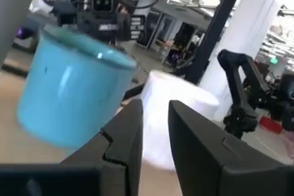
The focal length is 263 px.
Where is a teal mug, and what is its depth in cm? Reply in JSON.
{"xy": [78, 91], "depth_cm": 24.1}
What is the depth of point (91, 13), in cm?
51.1
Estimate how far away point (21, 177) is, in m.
0.035
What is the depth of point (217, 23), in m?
0.856
